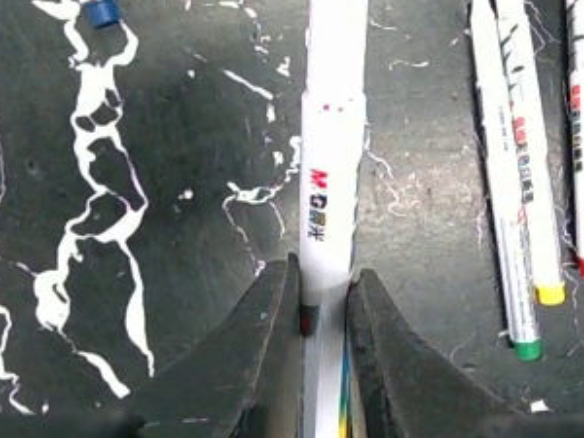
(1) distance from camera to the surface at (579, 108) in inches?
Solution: 9.7 in
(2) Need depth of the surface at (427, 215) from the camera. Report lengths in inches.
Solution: 10.2 in
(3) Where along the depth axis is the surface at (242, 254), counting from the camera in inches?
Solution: 10.2 in
